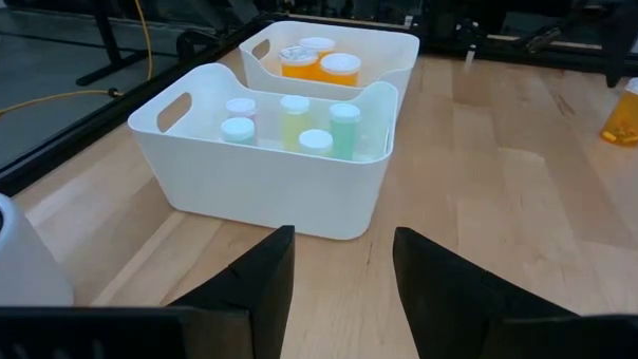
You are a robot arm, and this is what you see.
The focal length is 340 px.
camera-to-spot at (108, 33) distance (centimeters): 237.4
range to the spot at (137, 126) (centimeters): 25.2
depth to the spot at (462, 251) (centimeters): 26.4
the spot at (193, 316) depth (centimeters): 4.1
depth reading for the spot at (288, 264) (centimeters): 9.2
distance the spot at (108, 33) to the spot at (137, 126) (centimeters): 269.8
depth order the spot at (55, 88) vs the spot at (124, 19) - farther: spot at (124, 19)
